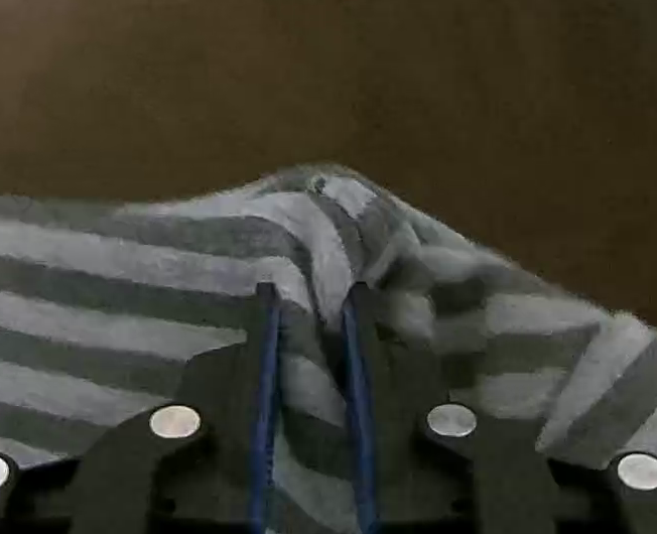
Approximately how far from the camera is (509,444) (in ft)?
0.253

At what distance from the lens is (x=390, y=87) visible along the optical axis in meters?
0.179

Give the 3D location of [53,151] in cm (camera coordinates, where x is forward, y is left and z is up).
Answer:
(19.0, 9.1, 3.6)

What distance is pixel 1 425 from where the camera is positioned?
11.8cm

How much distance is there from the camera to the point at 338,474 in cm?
10.3

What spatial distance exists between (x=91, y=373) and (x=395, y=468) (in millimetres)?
69

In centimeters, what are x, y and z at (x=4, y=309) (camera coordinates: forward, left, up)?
(13.0, 7.4, -1.3)

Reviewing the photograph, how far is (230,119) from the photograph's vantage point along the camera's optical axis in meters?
0.183

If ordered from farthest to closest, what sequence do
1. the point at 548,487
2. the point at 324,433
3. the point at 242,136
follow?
the point at 242,136 > the point at 324,433 > the point at 548,487

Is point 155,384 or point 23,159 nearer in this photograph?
point 155,384

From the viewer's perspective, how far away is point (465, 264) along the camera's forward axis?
136 mm

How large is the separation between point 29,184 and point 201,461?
144 mm

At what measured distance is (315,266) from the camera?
11.9 centimetres

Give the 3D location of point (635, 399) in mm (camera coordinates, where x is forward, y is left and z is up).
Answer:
(99, -53, -25)

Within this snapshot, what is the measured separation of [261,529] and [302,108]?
0.136m

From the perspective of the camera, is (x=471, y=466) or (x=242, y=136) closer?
(x=471, y=466)

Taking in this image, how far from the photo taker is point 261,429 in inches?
3.28

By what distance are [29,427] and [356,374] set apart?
0.071 m

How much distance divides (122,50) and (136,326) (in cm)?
12.7

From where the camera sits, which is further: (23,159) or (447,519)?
(23,159)

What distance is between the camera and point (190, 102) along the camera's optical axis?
0.620 feet

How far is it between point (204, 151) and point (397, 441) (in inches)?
4.83

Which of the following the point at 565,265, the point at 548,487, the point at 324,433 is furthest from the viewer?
the point at 565,265
